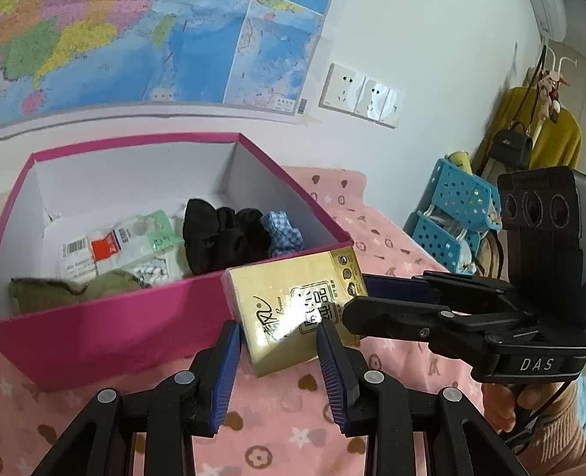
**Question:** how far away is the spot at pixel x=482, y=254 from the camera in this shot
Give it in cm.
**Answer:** 95.1 cm.

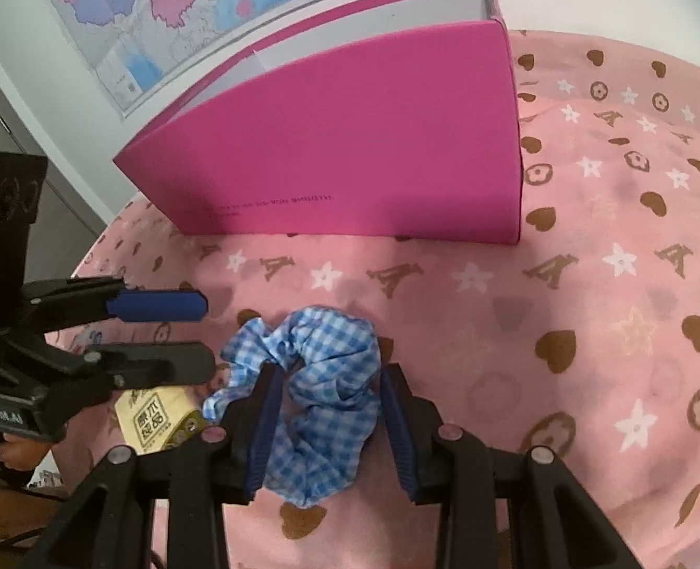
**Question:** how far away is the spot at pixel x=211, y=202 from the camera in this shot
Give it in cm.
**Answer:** 20.9 cm.

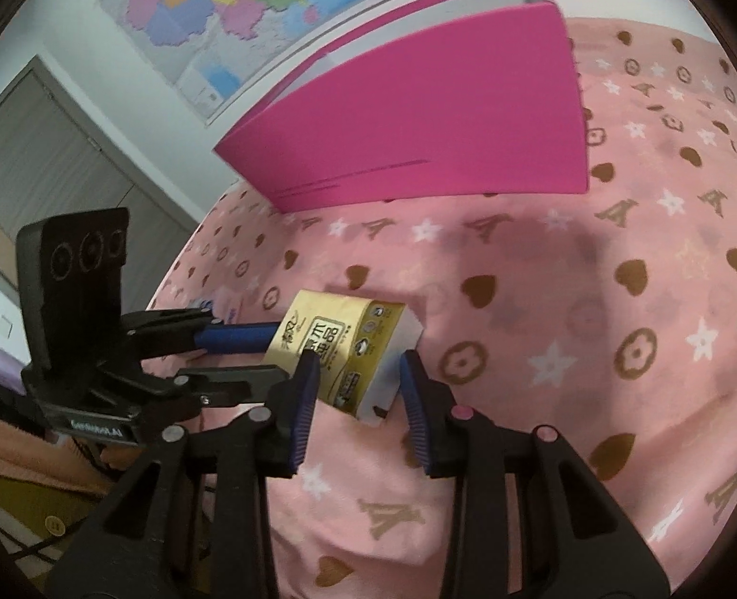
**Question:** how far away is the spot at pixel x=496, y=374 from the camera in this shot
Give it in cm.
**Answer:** 10.8 cm.

